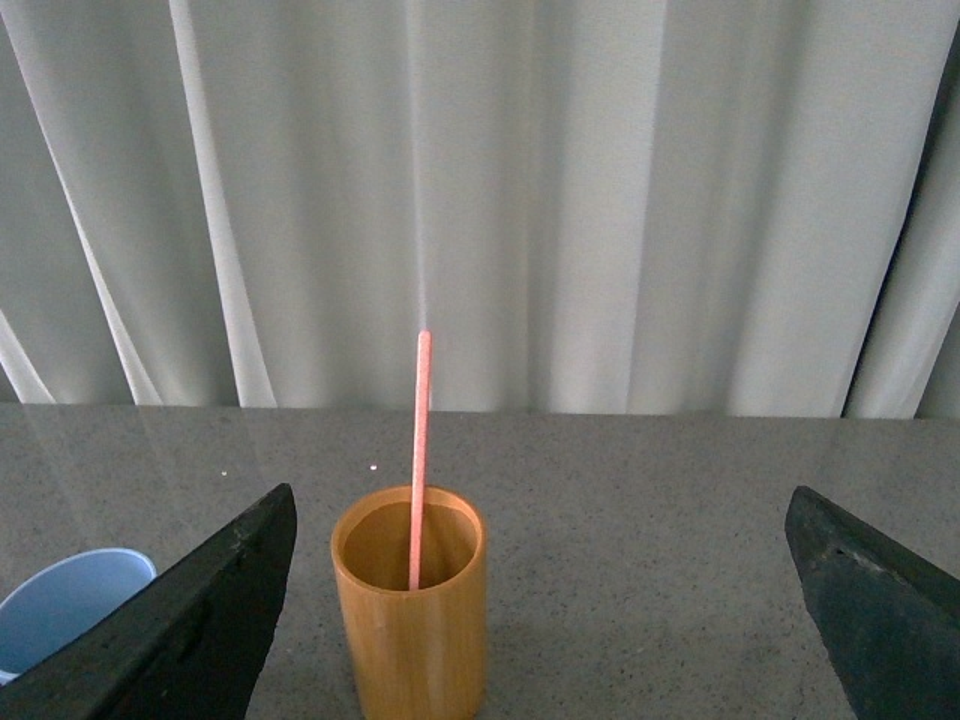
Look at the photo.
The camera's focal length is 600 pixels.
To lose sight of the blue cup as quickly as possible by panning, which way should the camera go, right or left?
right

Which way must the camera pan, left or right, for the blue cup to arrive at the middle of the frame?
left

